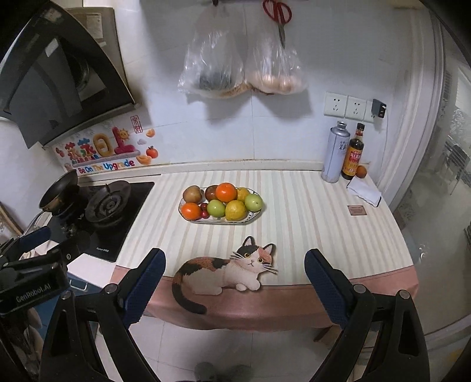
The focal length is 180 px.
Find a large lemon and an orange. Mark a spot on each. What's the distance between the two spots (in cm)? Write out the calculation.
Large lemon: pixel (236, 211), depth: about 53.5 cm
Orange: pixel (226, 192), depth: about 55.2 cm
Offset in the image plane: about 6.2 cm
Depth offset = 55.2 - 53.5 = 1.7 cm
Total distance = sqrt(offset in the image plane^2 + depth offset^2) = sqrt(6.2^2 + 1.7^2) = 6.4 cm
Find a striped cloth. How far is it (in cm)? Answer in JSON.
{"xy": [306, 214], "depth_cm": 57.2}
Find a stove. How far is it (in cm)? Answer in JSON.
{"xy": [105, 211], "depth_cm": 63.3}
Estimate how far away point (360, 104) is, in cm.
49.1
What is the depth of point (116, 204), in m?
0.656
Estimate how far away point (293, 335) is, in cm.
87.2
